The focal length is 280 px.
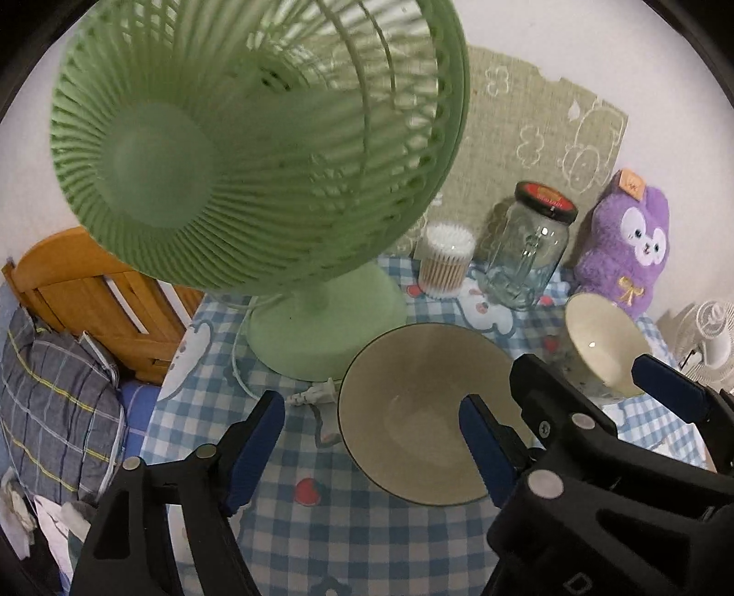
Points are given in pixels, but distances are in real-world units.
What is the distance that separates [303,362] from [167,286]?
33.8 centimetres

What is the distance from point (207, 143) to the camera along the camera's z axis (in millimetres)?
61

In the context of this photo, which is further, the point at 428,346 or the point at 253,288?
the point at 428,346

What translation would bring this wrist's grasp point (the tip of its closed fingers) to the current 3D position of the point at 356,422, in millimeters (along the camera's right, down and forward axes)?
(-8, 28, 33)

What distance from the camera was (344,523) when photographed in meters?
0.166

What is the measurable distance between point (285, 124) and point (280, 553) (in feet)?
0.797

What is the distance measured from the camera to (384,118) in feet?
0.229

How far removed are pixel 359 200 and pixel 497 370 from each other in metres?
0.152

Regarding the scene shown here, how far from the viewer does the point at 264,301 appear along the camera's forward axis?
28.2 centimetres

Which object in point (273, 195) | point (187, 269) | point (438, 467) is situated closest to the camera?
point (273, 195)

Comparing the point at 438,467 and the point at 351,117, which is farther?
the point at 438,467

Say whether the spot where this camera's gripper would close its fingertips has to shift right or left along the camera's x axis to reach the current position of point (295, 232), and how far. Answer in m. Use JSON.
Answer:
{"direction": "left", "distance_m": 0.028}

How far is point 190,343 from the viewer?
0.871 ft

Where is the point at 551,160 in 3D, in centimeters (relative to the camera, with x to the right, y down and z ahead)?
(21.7, -19.2, 24.7)

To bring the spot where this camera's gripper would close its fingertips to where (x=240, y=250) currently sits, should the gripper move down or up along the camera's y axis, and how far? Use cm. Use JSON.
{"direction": "up", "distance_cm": 6.2}

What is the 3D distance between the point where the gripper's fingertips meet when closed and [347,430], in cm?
3.8

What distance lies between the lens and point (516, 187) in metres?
0.234

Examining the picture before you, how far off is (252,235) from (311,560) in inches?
8.23

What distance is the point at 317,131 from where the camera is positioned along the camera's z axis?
0.067m

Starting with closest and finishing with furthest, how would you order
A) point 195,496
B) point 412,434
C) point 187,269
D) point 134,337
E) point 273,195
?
point 195,496
point 273,195
point 187,269
point 412,434
point 134,337

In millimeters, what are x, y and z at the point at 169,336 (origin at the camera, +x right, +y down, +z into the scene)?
(-406, 33, 465)

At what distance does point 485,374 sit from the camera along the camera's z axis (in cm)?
19.0

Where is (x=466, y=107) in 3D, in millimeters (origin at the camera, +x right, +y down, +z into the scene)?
(35, -78, 77)

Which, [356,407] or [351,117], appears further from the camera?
[356,407]

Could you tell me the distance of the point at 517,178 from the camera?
0.273 m

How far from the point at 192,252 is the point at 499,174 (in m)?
0.317

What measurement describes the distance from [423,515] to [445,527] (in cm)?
2.1
